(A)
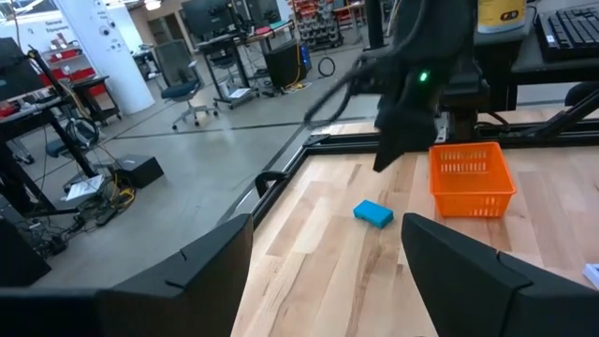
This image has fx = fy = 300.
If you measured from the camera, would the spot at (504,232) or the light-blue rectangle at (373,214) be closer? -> The closer one is the spot at (504,232).
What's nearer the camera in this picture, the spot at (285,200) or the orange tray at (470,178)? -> It's the orange tray at (470,178).
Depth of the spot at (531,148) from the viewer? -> 580 millimeters, roughly.
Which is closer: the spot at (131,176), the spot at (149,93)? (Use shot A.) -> Should be the spot at (131,176).
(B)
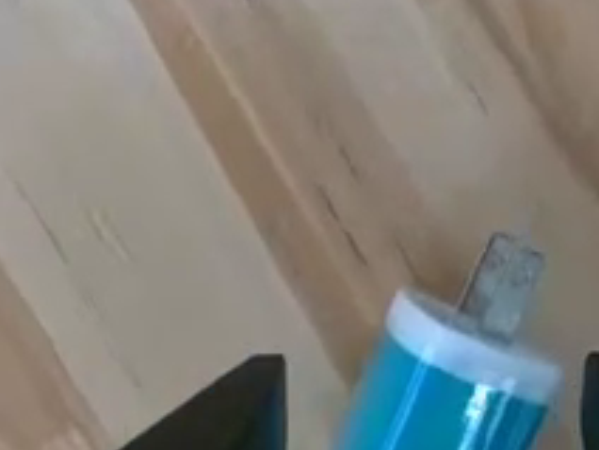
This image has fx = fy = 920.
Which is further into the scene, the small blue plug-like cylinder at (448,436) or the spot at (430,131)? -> The spot at (430,131).
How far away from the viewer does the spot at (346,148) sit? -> Close to 171 millimeters.
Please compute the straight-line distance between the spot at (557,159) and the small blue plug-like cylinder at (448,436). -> 60 millimeters or so.
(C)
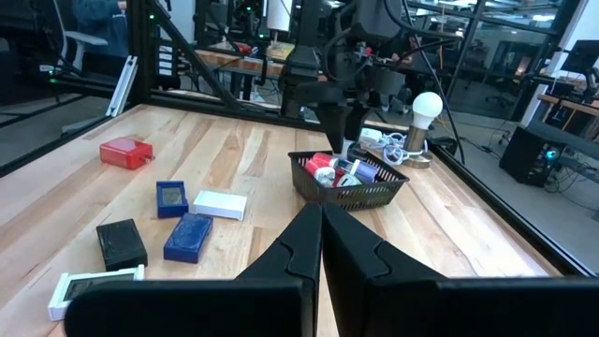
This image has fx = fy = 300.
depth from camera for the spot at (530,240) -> 447 millimeters, roughly.
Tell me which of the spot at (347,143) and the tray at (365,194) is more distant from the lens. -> My answer is the spot at (347,143).
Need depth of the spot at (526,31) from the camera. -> Maybe 3873 millimeters.
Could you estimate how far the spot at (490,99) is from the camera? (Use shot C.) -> Somewhere near 4219 millimeters.
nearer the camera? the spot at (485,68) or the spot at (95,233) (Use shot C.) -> The spot at (95,233) is nearer.
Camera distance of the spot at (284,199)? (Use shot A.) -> Maybe 656 millimeters.
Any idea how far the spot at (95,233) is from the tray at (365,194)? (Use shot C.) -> Around 324 millimeters.
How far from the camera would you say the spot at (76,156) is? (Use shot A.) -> It's roughly 3125 millimeters from the lens.
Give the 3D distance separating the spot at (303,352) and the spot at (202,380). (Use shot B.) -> They're about 20 millimeters apart.
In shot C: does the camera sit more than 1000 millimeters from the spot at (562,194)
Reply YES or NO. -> YES
